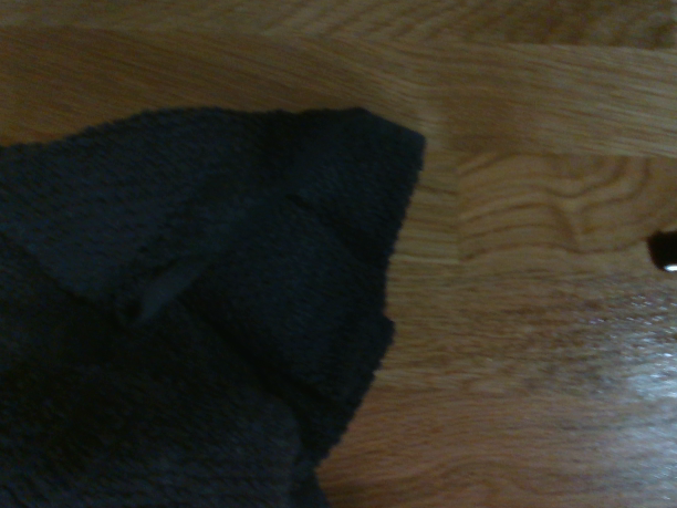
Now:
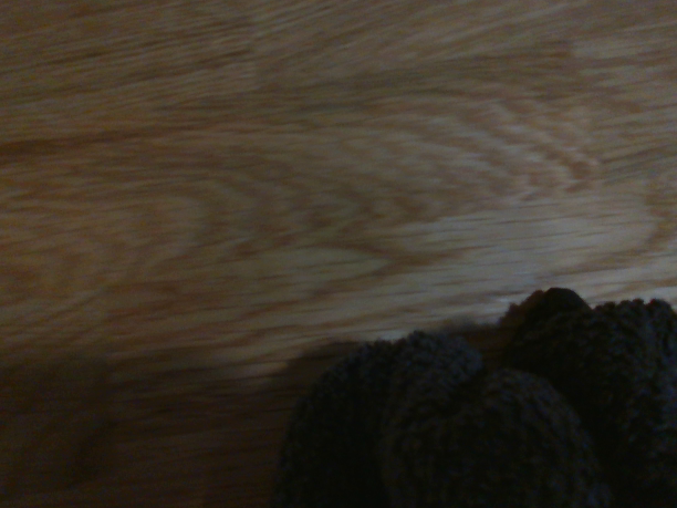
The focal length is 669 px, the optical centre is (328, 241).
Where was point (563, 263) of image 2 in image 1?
out of view
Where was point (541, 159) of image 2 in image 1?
out of view
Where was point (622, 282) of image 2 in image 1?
out of view
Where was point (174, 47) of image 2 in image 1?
out of view
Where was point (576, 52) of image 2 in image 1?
out of view
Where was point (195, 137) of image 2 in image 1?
out of view
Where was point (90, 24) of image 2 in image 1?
out of view
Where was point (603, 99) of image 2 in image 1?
out of view
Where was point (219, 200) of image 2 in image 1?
out of view
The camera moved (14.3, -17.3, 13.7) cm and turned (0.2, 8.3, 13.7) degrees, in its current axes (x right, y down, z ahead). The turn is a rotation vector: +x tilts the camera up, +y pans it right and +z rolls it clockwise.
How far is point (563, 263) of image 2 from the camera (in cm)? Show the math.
In image 1: out of view, so can't triangulate
Depth ≈ 20.3 cm
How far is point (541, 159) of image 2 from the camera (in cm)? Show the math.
In image 1: out of view, so can't triangulate
Depth ≈ 21.0 cm
